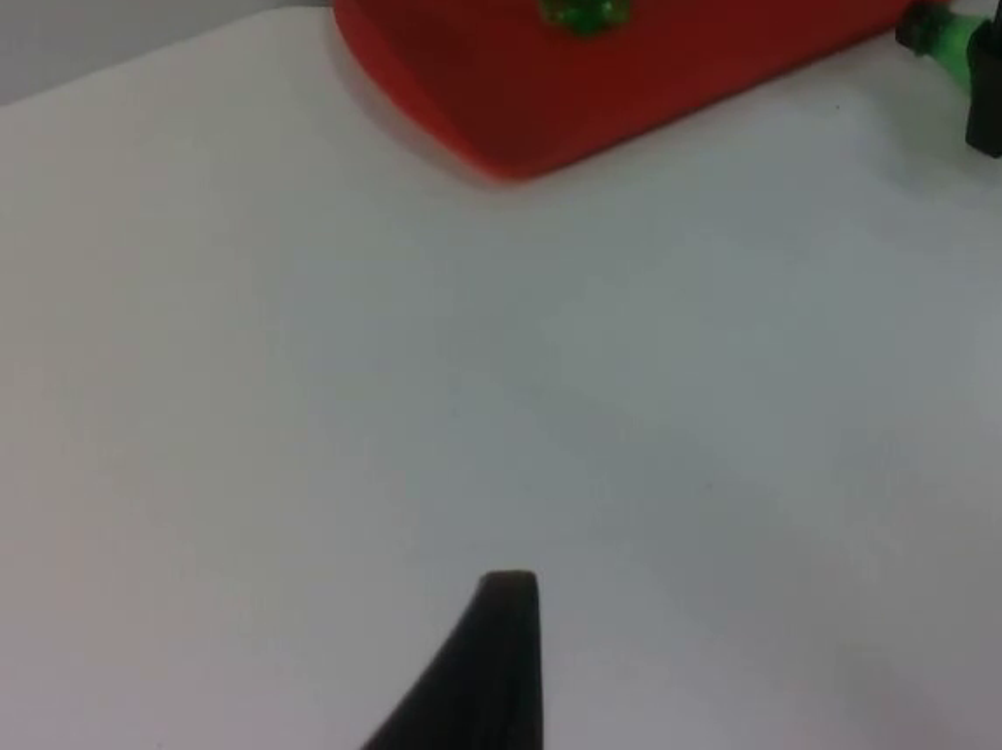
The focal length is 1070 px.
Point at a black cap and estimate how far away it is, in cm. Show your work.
Location: (922, 23)
Endpoints: (907, 46), (936, 2)
Span in pixels = √((936 - 907)² + (46 - 2)²) = 53 px
Real span ≈ 3.0 cm
Depth = focal length · real span / span in pixels = 1070 · 3.0 / 53 = 60.6 cm
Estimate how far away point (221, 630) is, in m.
0.441
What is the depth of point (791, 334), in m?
0.523
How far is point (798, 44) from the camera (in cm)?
66.4
